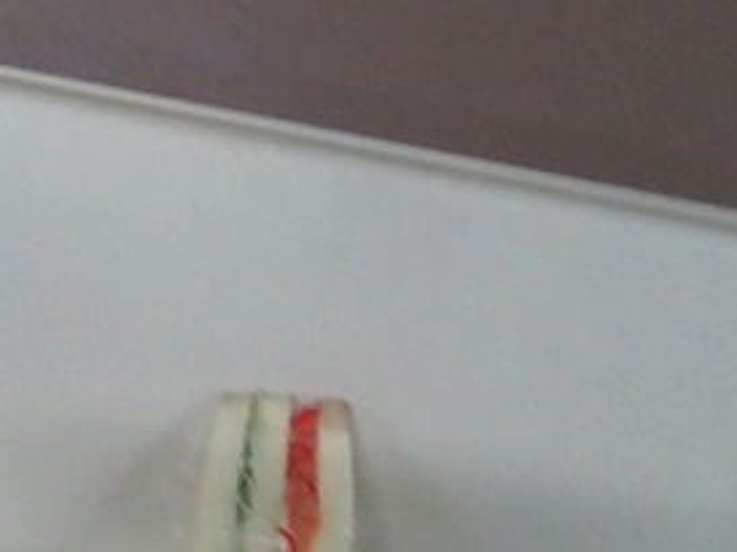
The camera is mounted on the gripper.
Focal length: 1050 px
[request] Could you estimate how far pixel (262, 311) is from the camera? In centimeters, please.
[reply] 38.4cm.
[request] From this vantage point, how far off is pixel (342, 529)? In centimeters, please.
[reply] 35.4cm.
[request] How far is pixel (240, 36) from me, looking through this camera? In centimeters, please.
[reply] 38.0cm.
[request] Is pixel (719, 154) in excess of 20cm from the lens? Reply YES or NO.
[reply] YES.
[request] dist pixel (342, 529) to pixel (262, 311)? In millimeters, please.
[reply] 83mm.
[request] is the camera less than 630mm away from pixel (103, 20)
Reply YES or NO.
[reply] YES.
